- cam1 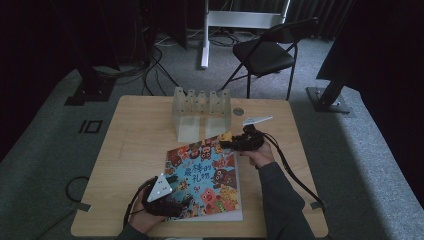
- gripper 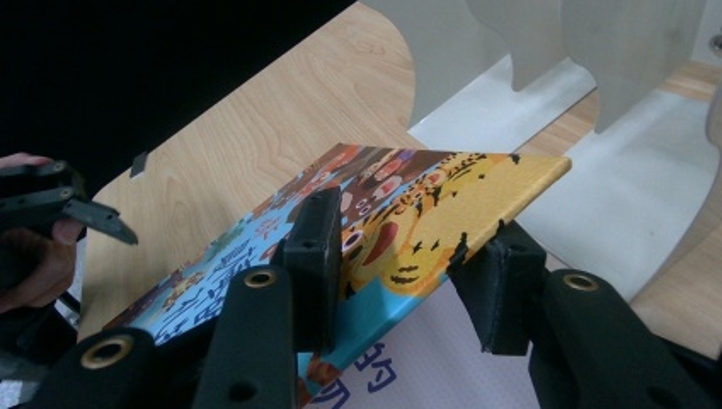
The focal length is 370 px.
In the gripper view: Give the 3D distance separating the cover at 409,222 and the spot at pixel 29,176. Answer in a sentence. The spot at pixel 29,176 lies at a distance from the cover at 409,222 of about 24.8 cm.
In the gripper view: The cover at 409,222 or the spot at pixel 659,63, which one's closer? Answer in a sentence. Measured from the camera, the closer of the spot at pixel 659,63 and the cover at 409,222 is the cover at 409,222.
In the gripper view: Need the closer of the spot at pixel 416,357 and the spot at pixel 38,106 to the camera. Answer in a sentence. In the comparison between the spot at pixel 416,357 and the spot at pixel 38,106, the closer to the camera is the spot at pixel 416,357.
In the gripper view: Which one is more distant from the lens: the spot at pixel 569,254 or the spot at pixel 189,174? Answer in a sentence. Between the spot at pixel 569,254 and the spot at pixel 189,174, the greater distance from the camera belongs to the spot at pixel 189,174.
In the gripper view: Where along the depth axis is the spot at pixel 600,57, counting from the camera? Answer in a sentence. Seen from the camera, the spot at pixel 600,57 lies at a depth of 18.1 cm.
